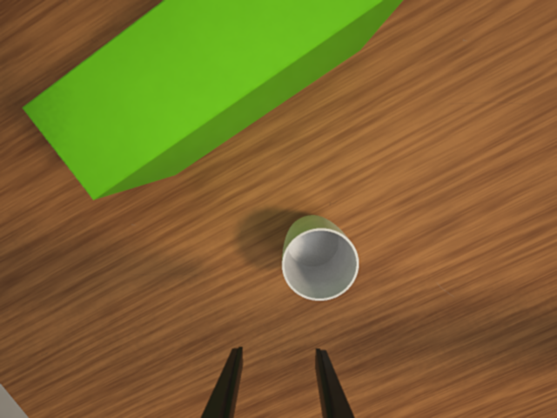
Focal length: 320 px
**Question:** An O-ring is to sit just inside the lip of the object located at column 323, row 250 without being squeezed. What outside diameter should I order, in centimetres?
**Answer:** 4.0 cm

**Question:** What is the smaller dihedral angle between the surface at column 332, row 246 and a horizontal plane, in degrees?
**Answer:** 0 degrees

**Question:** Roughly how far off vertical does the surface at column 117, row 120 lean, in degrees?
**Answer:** 90 degrees

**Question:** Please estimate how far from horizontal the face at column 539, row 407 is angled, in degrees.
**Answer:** 0 degrees

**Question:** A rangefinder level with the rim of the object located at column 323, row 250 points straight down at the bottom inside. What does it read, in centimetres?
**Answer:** 4.1 cm

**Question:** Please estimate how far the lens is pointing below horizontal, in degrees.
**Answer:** 78 degrees

